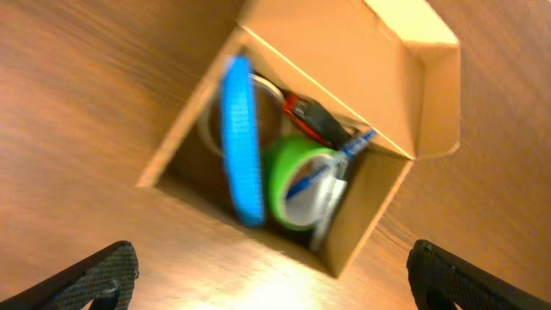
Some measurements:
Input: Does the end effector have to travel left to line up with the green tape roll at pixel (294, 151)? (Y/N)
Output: N
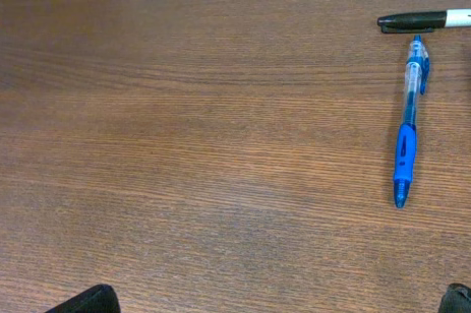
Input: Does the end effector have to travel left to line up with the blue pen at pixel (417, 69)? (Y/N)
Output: N
